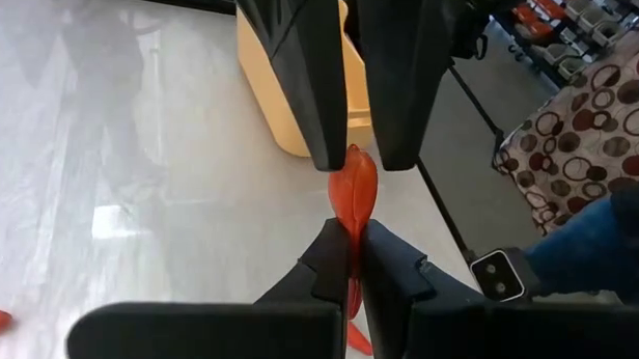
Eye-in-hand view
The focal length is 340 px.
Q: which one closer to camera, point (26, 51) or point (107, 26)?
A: Point (26, 51)
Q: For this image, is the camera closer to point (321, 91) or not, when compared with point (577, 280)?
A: Yes
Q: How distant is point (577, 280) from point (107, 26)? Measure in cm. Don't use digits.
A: One hundred one centimetres
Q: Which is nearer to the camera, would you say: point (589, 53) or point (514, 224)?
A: Point (514, 224)
